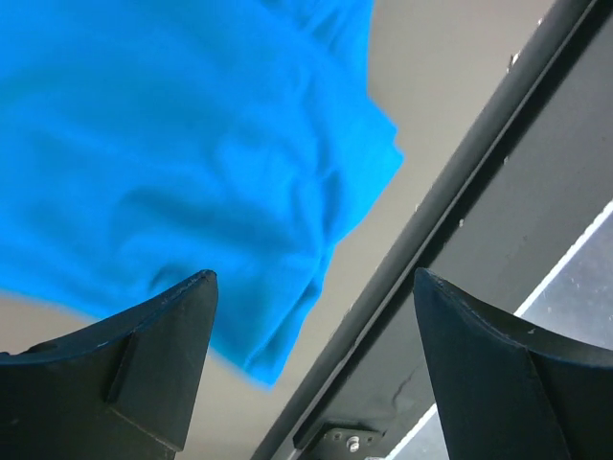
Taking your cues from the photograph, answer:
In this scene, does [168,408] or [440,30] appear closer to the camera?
[168,408]

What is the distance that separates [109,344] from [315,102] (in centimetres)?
13.7

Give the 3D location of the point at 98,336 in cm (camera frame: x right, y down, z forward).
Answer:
(-4.7, 2.3, 8.1)

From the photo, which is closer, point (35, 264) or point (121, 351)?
point (121, 351)

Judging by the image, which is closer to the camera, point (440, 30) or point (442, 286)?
point (442, 286)

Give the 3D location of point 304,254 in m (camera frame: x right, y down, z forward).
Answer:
(-0.004, 0.013, 0.213)

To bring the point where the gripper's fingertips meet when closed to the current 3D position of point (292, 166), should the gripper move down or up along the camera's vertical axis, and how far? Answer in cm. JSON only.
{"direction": "up", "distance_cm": 5.1}

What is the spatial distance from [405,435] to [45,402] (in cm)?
42.3

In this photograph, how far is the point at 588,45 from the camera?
0.236 meters

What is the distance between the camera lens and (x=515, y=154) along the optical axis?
0.261 metres

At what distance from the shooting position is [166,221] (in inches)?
7.48

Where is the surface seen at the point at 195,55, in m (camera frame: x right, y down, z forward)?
(-0.050, -0.076, 0.160)

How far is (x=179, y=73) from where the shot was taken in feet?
0.531

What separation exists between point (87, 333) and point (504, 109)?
27.1 centimetres

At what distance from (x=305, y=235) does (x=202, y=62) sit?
10.2 cm

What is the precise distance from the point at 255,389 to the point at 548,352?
28.8 cm

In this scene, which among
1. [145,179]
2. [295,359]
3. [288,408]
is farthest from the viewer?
[288,408]

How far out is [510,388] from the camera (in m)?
0.074

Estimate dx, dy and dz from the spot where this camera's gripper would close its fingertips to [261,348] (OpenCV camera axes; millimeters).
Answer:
(-26, 40, 40)

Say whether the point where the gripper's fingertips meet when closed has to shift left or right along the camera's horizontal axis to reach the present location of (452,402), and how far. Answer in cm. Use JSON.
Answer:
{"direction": "right", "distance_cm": 3.9}

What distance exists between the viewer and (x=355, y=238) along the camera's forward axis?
26.4 centimetres

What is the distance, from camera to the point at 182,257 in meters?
0.195

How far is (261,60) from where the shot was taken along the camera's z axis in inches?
6.42

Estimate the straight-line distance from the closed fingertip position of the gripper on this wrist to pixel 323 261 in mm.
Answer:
87

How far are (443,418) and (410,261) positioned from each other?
0.195m

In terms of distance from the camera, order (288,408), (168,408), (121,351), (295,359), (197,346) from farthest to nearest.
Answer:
(288,408) > (295,359) > (197,346) > (168,408) > (121,351)

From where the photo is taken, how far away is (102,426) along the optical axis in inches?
2.81
